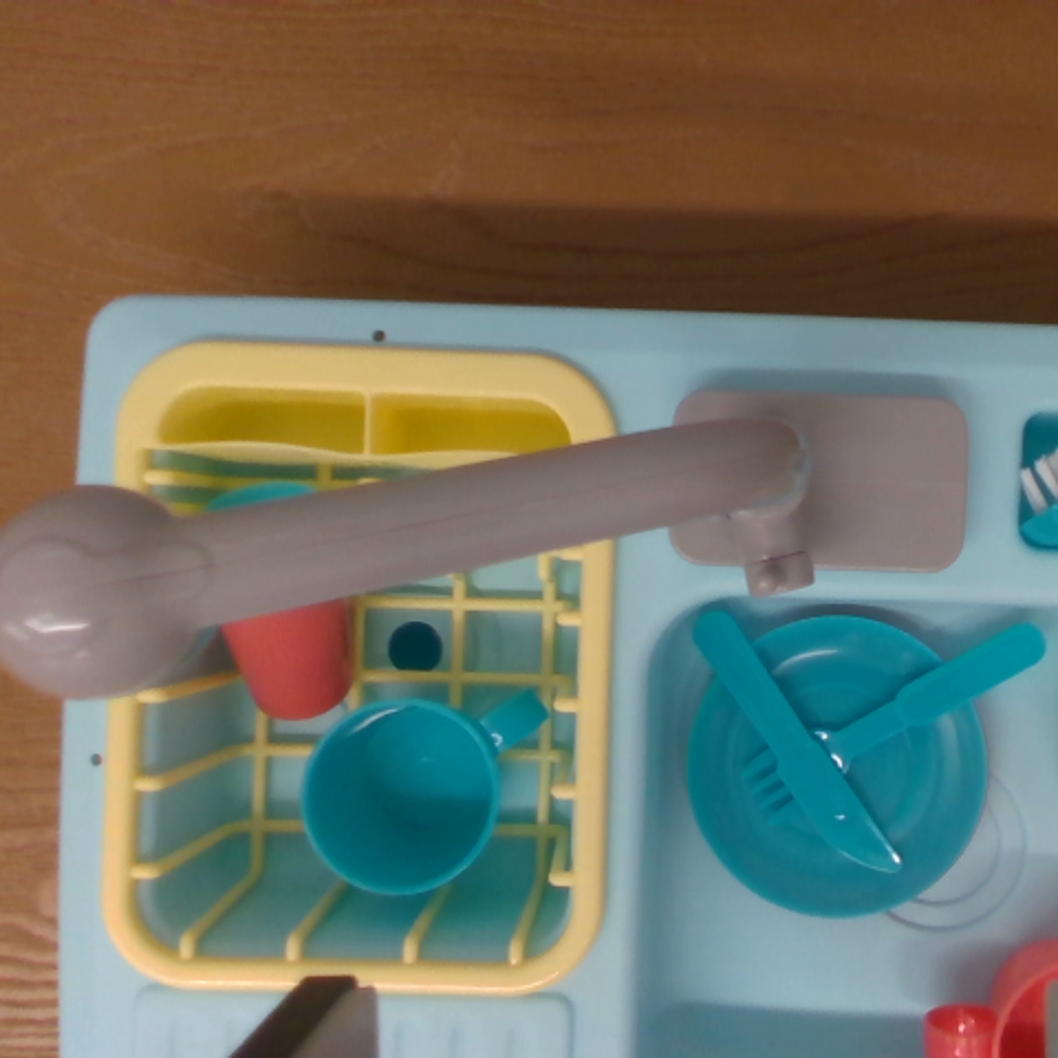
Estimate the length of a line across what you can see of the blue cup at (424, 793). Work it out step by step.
Actual size ≈ 5.8 cm
Edge pixels: (420, 700), (430, 890)
Size in pixels = sqrt((430 - 420)^2 + (890 - 700)^2) = 190 px
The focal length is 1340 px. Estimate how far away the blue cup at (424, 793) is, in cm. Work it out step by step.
Depth = focal length * actual size / size in pixels = 1340 * 5.8 / 190 = 40.9 cm
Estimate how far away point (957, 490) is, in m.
0.377
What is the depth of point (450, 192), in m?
0.489
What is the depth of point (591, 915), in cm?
38.5
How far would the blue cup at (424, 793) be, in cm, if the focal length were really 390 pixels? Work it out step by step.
Depth = focal length * actual size / size in pixels = 390 * 5.8 / 190 = 11.9 cm
